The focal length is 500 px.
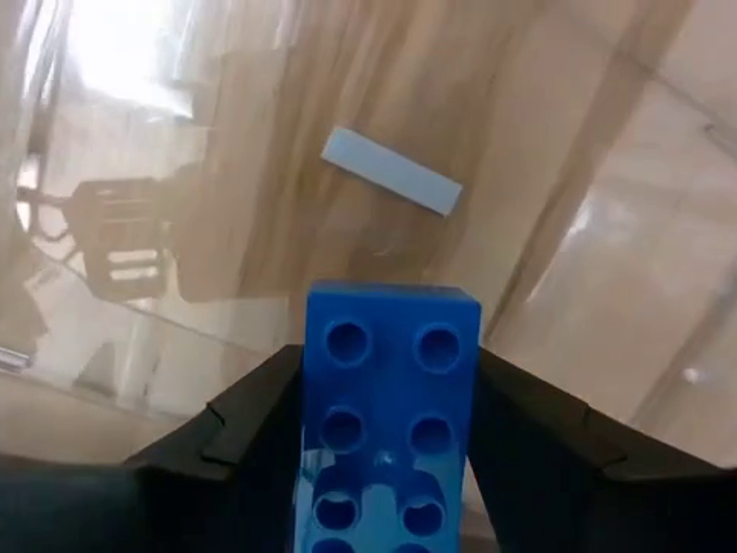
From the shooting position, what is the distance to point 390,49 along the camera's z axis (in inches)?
4.84

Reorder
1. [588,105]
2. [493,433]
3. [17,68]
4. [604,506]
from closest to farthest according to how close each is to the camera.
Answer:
[604,506], [493,433], [17,68], [588,105]

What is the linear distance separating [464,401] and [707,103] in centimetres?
11.9

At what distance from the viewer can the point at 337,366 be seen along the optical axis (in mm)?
90

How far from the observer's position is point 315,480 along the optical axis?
9.2 centimetres

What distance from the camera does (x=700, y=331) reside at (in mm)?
175

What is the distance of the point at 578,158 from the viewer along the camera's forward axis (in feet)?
0.472

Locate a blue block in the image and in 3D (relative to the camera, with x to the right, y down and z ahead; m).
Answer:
(387, 401), at (0.003, 0.023, 0.092)

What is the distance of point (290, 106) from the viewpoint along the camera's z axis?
0.122 metres

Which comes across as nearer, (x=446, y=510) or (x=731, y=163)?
(x=446, y=510)

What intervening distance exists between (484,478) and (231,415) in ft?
0.146

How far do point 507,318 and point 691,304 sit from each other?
0.064 metres

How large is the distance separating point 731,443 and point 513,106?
6.27 inches

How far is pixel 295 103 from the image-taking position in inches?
4.81

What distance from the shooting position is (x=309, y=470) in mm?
92

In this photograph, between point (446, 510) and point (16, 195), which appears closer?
point (446, 510)

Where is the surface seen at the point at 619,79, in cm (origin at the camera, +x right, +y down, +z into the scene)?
(6.7, -5.3, 13.8)

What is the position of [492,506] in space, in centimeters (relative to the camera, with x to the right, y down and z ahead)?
(2.0, 3.7, 8.2)
